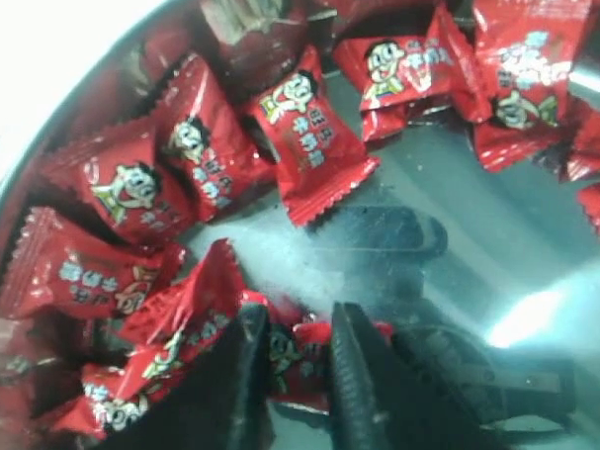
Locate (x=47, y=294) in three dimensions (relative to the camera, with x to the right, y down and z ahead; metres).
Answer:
(-0.060, 0.016, 0.119)

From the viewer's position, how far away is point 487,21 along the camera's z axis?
11.0 cm

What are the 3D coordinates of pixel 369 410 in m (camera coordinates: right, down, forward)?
(0.010, 0.028, 0.074)

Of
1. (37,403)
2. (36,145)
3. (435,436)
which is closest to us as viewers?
(435,436)

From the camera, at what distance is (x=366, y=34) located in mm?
123

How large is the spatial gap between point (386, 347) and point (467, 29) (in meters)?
0.078

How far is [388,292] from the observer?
0.128 m

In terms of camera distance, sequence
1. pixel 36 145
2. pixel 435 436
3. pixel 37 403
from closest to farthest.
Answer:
1. pixel 435 436
2. pixel 36 145
3. pixel 37 403

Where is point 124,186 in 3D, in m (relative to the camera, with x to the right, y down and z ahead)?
(-0.042, -0.009, 0.118)

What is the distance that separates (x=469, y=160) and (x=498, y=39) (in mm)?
29

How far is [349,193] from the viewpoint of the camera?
0.420 feet

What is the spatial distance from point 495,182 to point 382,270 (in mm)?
36

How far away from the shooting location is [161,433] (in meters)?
0.066

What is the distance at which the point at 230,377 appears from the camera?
0.083 meters

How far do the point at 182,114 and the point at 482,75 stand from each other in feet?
0.235

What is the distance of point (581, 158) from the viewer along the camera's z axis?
112 mm

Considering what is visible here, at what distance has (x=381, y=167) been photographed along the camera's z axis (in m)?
0.128

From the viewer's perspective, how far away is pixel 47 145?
4.35 inches

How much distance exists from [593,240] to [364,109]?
6.4 cm

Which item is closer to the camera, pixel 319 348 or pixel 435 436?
pixel 435 436

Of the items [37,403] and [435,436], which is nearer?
[435,436]

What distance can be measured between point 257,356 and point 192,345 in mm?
34

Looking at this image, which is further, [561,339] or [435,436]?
[561,339]
